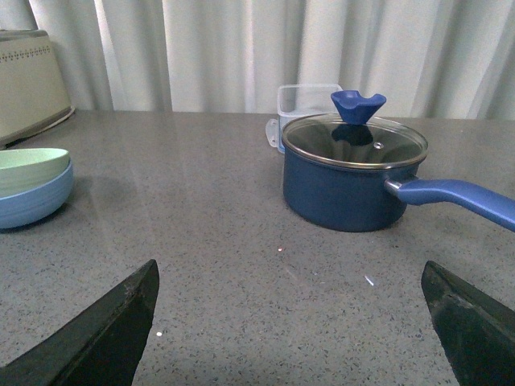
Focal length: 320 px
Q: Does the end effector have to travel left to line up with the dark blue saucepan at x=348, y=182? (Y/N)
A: N
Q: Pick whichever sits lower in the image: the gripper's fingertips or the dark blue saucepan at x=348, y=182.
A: The gripper's fingertips are lower in the image.
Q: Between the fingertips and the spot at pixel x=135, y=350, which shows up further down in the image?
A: In the image, the spot at pixel x=135, y=350 appears further down.
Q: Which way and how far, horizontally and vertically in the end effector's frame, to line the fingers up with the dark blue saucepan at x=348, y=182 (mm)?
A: Move 85 mm to the right and 83 mm down.
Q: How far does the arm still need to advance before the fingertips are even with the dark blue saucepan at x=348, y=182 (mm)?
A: 220 mm or so.
